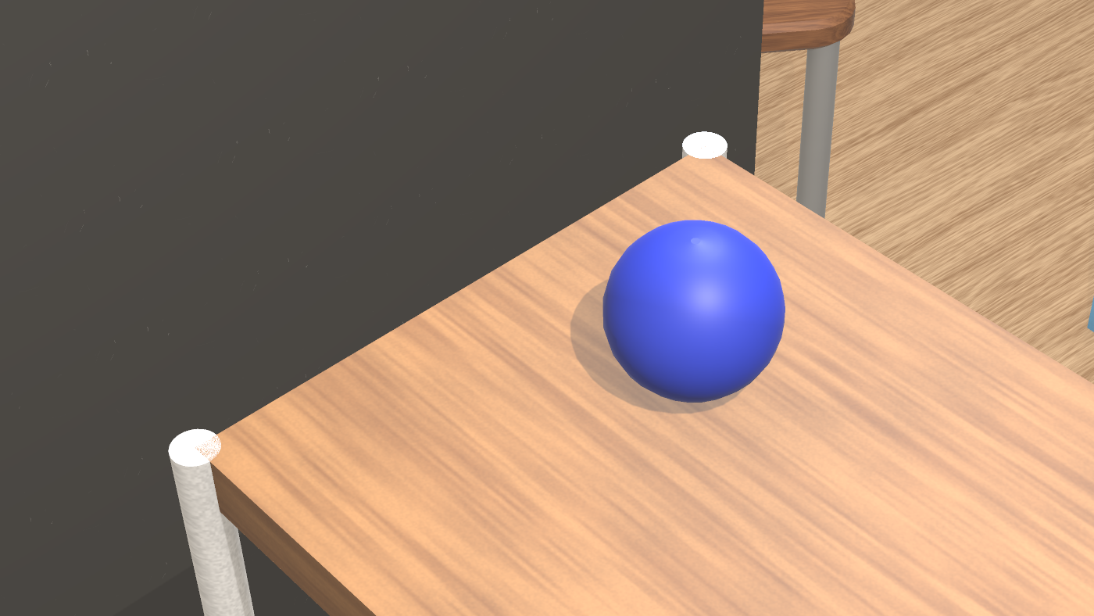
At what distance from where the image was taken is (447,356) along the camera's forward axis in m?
0.45

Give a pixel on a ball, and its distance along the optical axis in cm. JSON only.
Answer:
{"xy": [693, 311], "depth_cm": 41.4}

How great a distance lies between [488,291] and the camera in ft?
1.54

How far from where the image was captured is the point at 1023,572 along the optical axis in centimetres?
40.2

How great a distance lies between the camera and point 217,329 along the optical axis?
2.302ft

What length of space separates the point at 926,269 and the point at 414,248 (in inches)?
58.57

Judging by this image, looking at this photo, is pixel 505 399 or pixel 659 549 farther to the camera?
pixel 505 399

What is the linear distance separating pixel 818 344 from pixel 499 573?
98 mm

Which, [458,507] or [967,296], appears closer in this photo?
[458,507]

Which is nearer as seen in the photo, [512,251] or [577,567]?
[577,567]

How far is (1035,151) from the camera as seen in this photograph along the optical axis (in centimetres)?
230.9

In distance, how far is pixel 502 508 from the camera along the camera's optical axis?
419mm

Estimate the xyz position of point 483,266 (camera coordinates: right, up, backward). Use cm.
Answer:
(-2.5, 1.6, -77.5)

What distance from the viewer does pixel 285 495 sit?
423 millimetres

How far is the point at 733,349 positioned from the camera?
0.42 m

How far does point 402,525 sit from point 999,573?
0.404 feet

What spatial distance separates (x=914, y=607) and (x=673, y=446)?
0.07m

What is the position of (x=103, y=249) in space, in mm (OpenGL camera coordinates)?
(-145, 19, -649)
